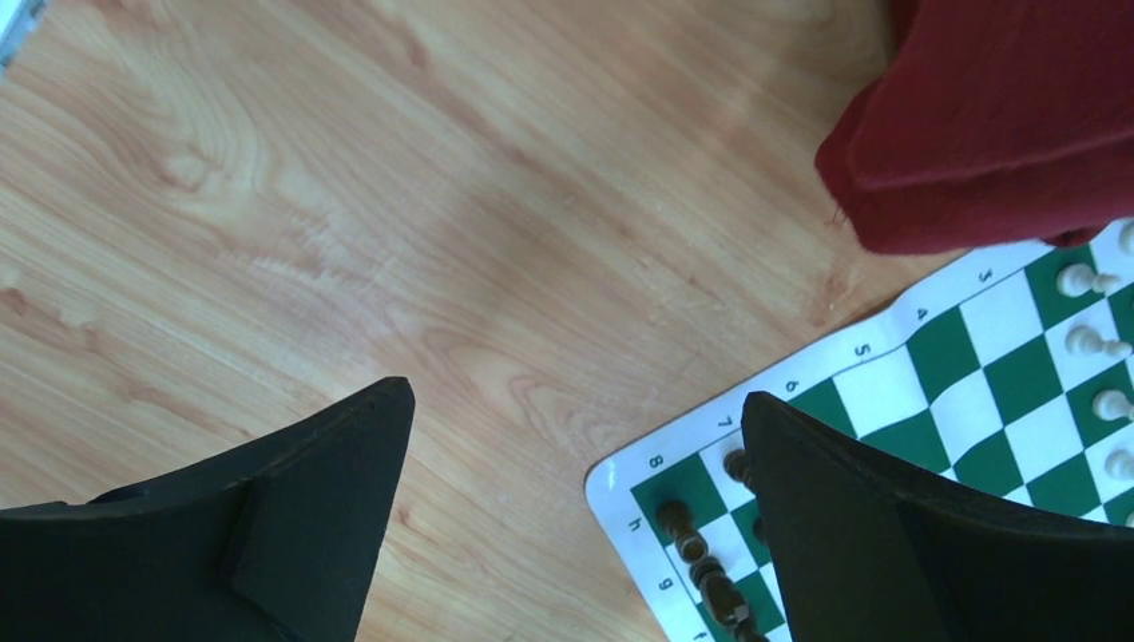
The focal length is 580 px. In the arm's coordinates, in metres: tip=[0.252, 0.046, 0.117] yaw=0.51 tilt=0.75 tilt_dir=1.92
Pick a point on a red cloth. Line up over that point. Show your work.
Red cloth: at (974, 157)
Going straight down, the gripper lands at: (542, 336)
Gap right in the picture ≈ 0.058 m
Gap up in the picture ≈ 0.055 m
Picture right, in the arm's axes = (cos(yaw), sin(yaw)) = (cos(0.51), sin(0.51)) = (0.873, 0.488)
Picture up, in the arm's axes = (-sin(yaw), cos(yaw)) = (-0.488, 0.873)
Move = gap right * picture right + gap up * picture up = 0.058 * (0.873, 0.488) + 0.055 * (-0.488, 0.873) = (0.024, 0.076) m
Goal = tip + move = (0.252, 0.046) + (0.024, 0.076) = (0.276, 0.122) m
Length of the move = sqrt(0.024^2 + 0.076^2) = 0.080 m
Lined up before the move (within 0.02 m)? 0.080 >= 0.02, so no
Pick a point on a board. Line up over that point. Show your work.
Board: at (951, 381)
Going straight down, the gripper lands at: (542, 336)
Gap right in the picture ≈ 0.204 m
Gap up in the picture ≈ -0.022 m
Picture right, in the arm's axes = (cos(yaw), sin(yaw)) = (cos(0.51), sin(0.51)) = (0.873, 0.488)
Picture up, in the arm's axes = (-sin(yaw), cos(yaw)) = (-0.488, 0.873)
Move = gap right * picture right + gap up * picture up = 0.204 * (0.873, 0.488) + (-0.022) * (-0.488, 0.873) = (0.189, 0.080) m
Goal = tip + move = (0.252, 0.046) + (0.189, 0.080) = (0.441, 0.126) m
Length of the move = sqrt(0.189^2 + 0.080^2) = 0.205 m
Lined up before the move (within 0.02 m)? 0.205 >= 0.02, so no
